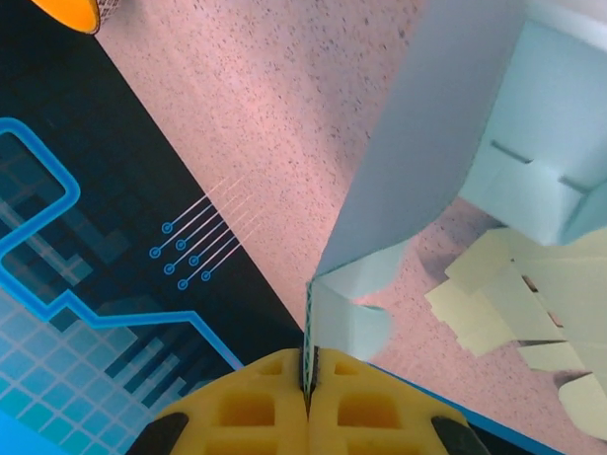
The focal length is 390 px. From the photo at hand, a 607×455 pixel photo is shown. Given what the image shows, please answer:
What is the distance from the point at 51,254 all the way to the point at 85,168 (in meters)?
0.12

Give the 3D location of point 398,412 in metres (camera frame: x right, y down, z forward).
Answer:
(0.016, 0.032, 0.066)

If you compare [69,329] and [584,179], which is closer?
[584,179]

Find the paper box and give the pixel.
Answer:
[432,141]

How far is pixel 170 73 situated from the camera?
45.5cm

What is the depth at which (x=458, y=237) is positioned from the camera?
0.33 meters

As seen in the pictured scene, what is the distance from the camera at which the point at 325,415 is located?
6.2 cm

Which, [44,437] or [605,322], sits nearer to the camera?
[605,322]

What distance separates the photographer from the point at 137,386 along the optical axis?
0.61 m

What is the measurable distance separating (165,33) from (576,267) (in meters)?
0.43

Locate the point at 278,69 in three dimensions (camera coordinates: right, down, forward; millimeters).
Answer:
(-21, -137, 333)

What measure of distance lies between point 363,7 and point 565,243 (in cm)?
19.1

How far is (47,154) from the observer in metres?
0.50

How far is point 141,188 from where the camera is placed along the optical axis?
58.2 centimetres

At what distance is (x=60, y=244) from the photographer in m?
0.52

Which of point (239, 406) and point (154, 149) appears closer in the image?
point (239, 406)

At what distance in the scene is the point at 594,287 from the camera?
26.8cm

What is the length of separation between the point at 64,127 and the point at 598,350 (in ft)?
2.10
